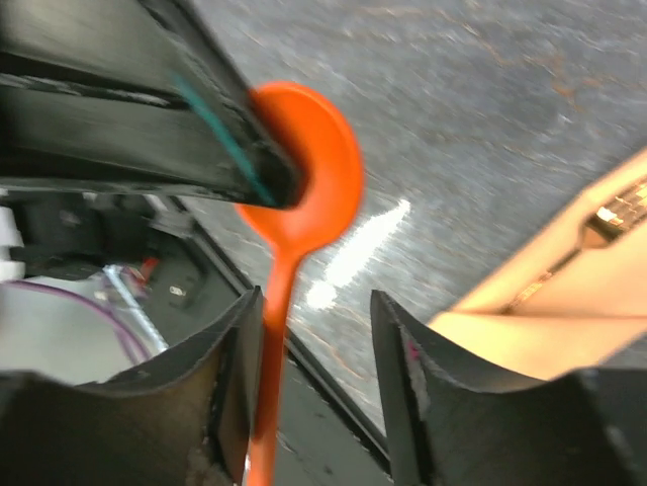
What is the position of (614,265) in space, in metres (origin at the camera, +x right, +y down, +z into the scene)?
(0.194, 0.014, 0.260)

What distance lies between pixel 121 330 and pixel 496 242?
0.442 meters

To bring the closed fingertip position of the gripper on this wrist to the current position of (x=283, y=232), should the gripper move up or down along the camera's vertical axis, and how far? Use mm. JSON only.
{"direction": "up", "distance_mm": 24}

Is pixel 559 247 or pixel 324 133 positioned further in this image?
pixel 559 247

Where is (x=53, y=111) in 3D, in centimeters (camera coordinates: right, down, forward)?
(-6.1, -3.0, 8.8)

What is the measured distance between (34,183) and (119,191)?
1.8 cm

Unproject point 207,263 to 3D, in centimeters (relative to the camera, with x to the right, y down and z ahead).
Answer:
(-12.4, 2.1, 42.9)

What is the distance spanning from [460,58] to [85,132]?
299 mm

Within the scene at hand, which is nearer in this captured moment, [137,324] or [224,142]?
[224,142]

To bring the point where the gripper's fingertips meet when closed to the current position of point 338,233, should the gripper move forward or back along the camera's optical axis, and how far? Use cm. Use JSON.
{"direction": "back", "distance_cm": 4.4}

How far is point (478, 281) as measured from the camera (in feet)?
1.014

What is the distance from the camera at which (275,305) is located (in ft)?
0.381

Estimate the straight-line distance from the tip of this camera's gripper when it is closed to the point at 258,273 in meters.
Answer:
0.259

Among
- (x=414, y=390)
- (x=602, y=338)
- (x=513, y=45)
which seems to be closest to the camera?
(x=414, y=390)

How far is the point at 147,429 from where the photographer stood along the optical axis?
0.051 metres

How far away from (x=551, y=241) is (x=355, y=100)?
0.196 m

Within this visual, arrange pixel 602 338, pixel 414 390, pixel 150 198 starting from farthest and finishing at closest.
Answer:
1. pixel 150 198
2. pixel 602 338
3. pixel 414 390

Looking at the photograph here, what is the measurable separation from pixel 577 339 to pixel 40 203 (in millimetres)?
431

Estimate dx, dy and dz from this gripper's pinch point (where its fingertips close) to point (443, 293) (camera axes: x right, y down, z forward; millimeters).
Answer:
(101, 19, 172)

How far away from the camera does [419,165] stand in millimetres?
327

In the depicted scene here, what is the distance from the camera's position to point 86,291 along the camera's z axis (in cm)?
51.9

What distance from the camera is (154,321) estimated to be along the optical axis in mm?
464

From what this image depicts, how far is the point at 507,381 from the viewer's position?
63 millimetres

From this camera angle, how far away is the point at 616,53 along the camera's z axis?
0.874ft

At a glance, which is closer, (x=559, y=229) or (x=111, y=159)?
(x=111, y=159)

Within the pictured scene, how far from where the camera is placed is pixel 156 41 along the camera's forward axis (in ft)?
0.274
